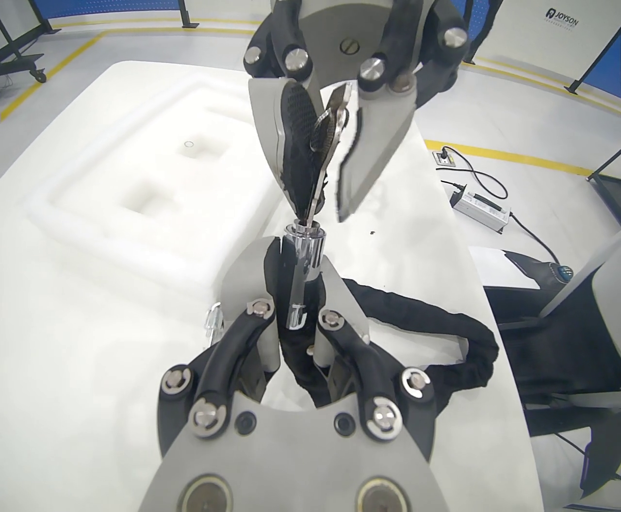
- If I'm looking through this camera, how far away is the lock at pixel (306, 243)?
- 0.103 metres
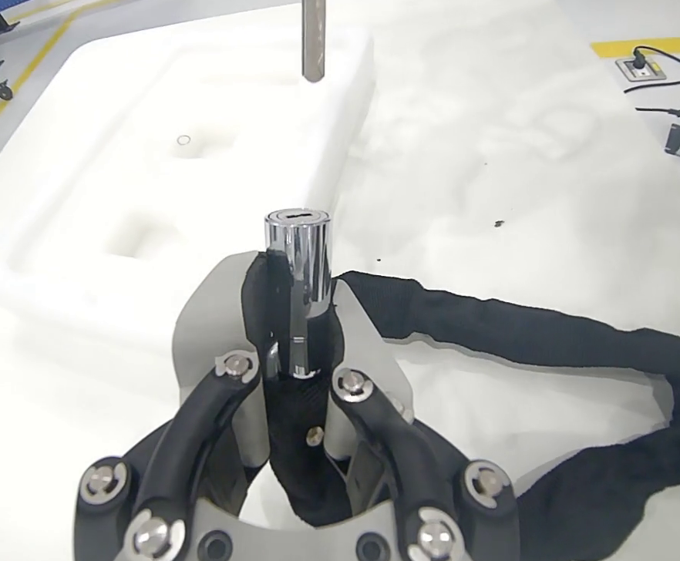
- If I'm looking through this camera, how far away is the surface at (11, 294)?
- 0.196 metres
